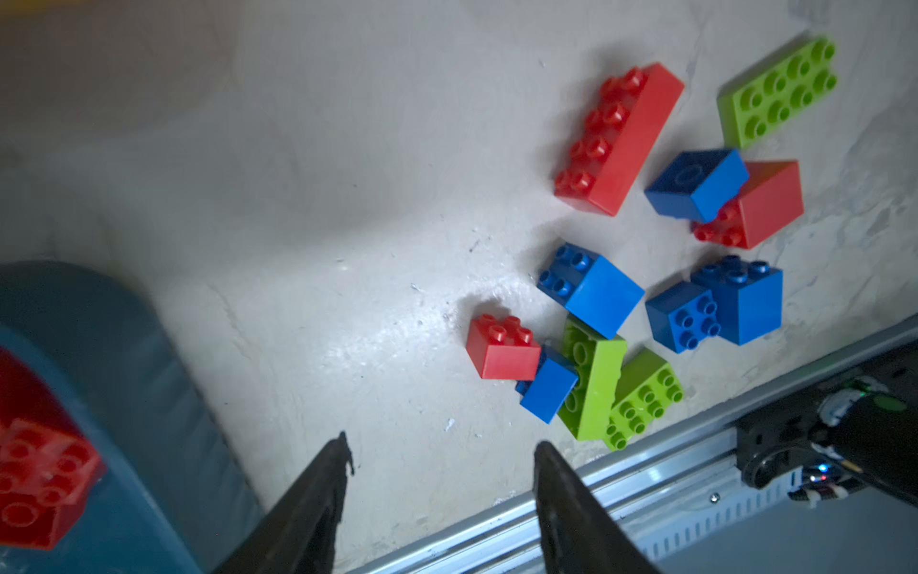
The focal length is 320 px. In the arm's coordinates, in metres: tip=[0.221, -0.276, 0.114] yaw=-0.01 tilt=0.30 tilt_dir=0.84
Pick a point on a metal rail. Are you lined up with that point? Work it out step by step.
Metal rail: pixel (646, 477)
Where the gripper would land: (411, 329)
Gap right in the image ≈ 0.189 m
Gap up in the image ≈ -0.140 m
Image right, in the arm's axes = (cos(yaw), sin(yaw)) = (cos(-0.01), sin(-0.01)) = (1.000, -0.010)
Image up, in the arm's axes = (-sin(yaw), cos(yaw)) = (0.010, 1.000)
Move = gap right × image right + gap up × image up = 0.189 × (1.000, -0.010) + (-0.140) × (0.010, 1.000) = (0.188, -0.142) m
New position = tip + move = (0.221, -0.276) + (0.188, -0.142) = (0.409, -0.418) m
Distance to move = √(0.188² + (-0.142)²) = 0.236 m
Lined up (within 0.02 m)? 0.236 ≥ 0.02, so no
